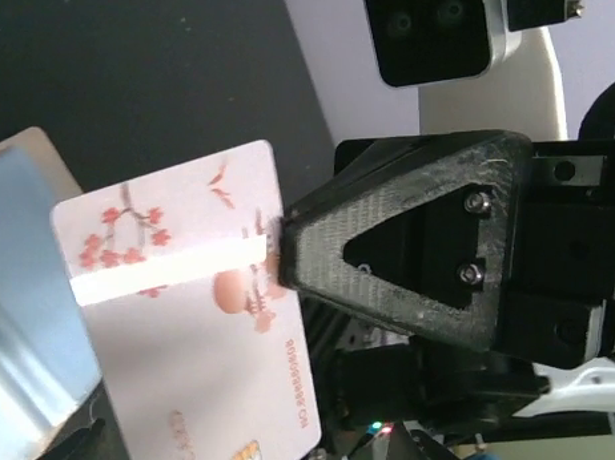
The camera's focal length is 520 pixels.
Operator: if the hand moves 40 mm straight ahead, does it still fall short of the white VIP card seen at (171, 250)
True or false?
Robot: False
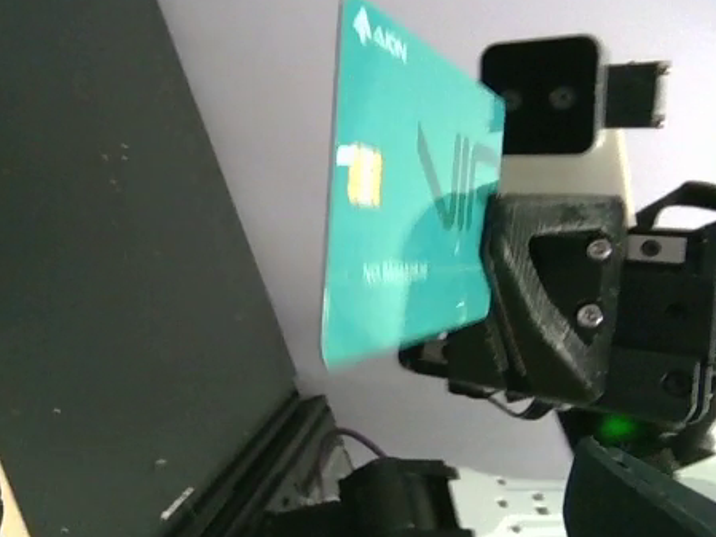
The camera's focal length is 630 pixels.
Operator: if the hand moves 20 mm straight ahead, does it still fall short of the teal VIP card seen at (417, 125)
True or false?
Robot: True
